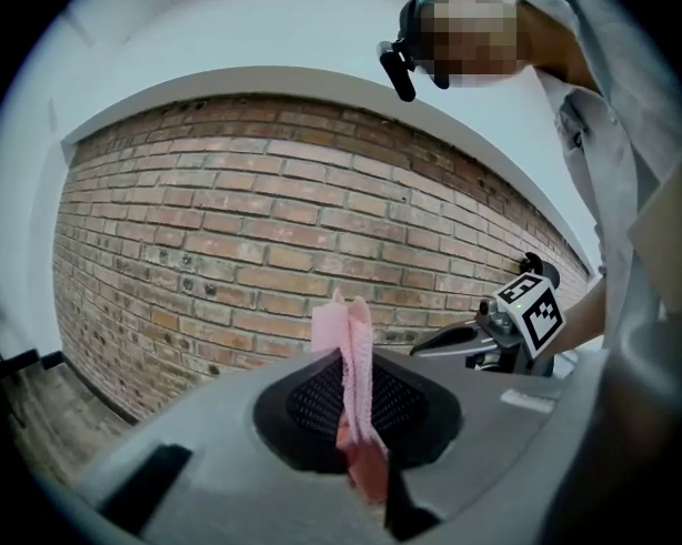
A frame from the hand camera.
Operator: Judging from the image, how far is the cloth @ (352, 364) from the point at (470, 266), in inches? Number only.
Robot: 23.7
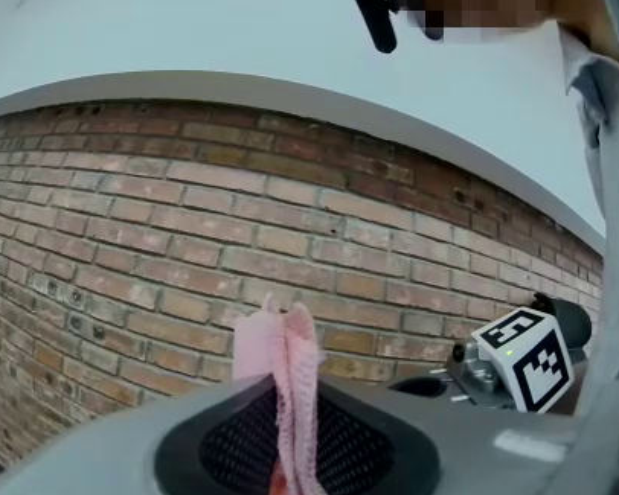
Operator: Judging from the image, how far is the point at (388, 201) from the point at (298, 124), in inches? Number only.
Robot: 11.5
